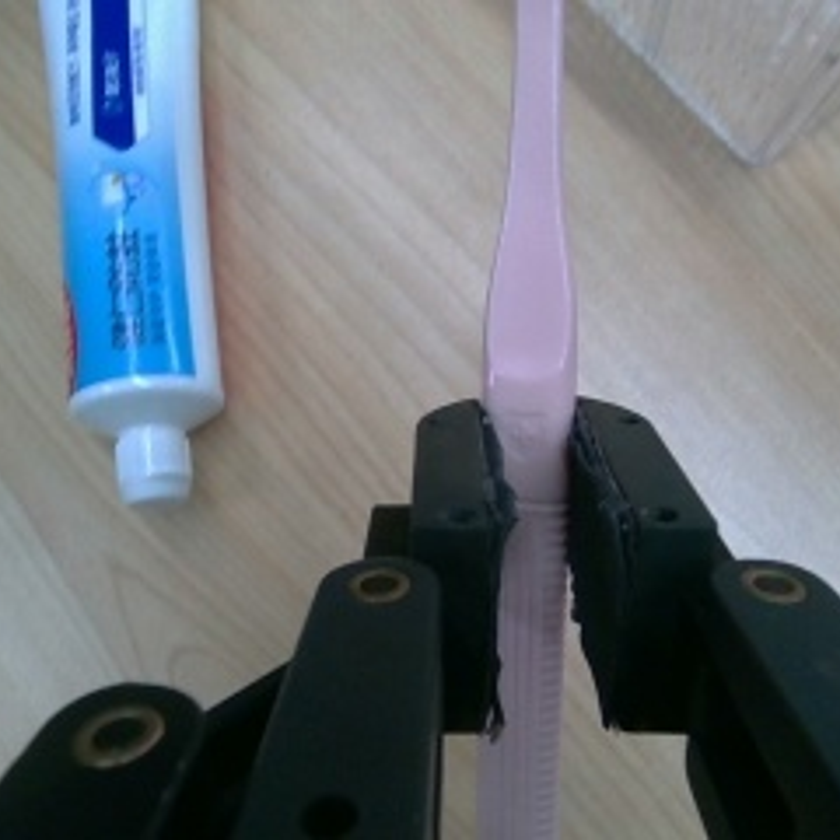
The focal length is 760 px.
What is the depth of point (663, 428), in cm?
20.8
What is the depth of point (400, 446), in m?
0.211
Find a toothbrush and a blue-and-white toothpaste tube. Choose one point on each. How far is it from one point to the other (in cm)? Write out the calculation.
Toothbrush: pixel (530, 292), depth ≈ 10.1 cm
Blue-and-white toothpaste tube: pixel (120, 43), depth ≈ 20.9 cm
Gap in the image plane ≈ 13.5 cm
Depth gap = 20.9 − 10.1 = 10.8 cm
Distance = √(gap in the image plane² + depth gap²) = √(13.5² + 10.8²) = 17.3 cm
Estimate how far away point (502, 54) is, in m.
0.233
